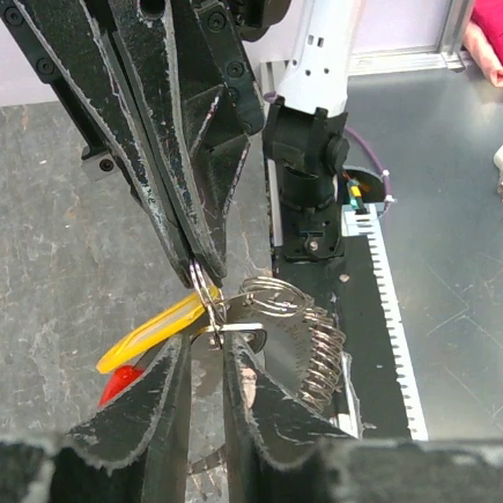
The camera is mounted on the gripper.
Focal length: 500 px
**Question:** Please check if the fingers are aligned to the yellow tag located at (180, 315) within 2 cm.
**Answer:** Yes

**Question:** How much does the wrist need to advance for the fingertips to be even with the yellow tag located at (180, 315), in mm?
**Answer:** 9

